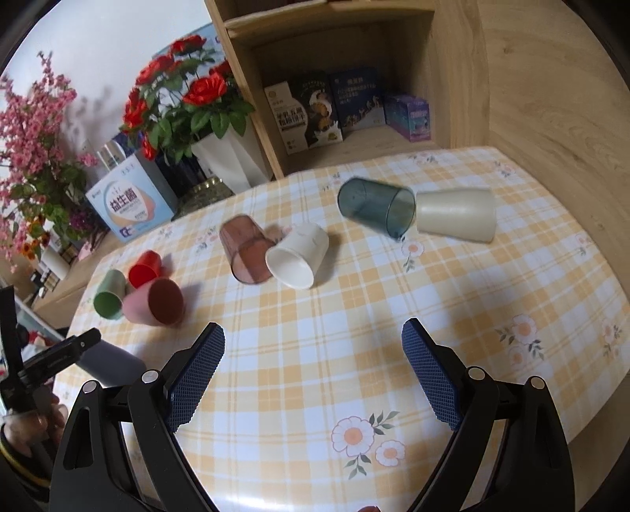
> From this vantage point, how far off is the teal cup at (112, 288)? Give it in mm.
Maybe 352 mm.
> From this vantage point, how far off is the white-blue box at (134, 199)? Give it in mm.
Maybe 572 mm.
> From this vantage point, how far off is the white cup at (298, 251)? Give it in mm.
Maybe 270 mm.
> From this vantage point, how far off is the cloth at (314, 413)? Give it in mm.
Maybe 199 mm.
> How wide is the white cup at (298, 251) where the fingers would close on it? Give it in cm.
My estimate is 5.6 cm.
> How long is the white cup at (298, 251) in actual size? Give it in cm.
Maybe 8.4 cm.
